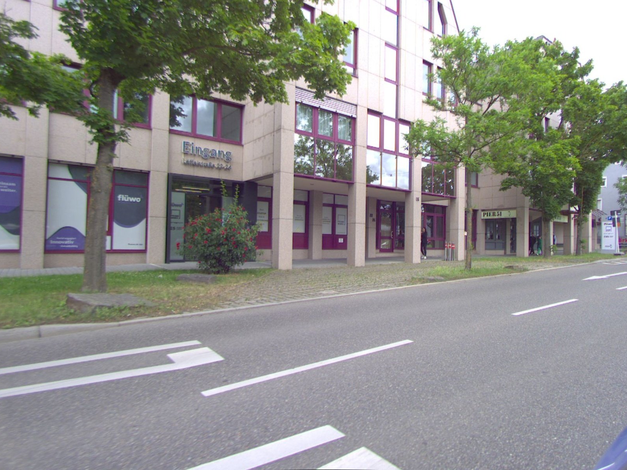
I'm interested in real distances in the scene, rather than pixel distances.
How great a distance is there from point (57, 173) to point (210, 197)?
7287 mm

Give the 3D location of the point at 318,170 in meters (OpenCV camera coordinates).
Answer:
(0.19, -2.51, 15.61)

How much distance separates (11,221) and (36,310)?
8657mm

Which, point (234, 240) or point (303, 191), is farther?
point (303, 191)

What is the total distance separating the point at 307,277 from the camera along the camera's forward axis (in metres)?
12.1

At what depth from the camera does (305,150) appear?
15187 mm

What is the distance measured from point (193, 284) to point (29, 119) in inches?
327

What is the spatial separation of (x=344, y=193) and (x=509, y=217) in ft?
54.3

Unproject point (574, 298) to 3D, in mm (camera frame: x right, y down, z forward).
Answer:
(6117, 1431, 8888)

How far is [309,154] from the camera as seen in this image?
15.4 meters

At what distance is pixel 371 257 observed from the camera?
20.3 m

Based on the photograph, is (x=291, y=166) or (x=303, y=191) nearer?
(x=291, y=166)

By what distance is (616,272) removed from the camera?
1477 centimetres

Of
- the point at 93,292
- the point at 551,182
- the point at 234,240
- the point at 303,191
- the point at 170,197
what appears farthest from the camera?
the point at 551,182

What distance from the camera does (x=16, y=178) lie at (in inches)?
511

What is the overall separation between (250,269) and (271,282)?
2523mm

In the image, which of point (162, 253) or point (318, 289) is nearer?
point (318, 289)

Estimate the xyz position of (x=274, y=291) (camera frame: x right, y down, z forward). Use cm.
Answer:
(-94, 131, 947)

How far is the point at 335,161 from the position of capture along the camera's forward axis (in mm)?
16110

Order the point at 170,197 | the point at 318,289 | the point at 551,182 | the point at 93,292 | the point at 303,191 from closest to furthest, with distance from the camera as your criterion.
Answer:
1. the point at 93,292
2. the point at 318,289
3. the point at 170,197
4. the point at 303,191
5. the point at 551,182

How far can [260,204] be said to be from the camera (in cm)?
1799

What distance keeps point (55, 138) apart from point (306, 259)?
1053 centimetres

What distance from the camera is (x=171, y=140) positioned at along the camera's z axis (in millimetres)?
15483
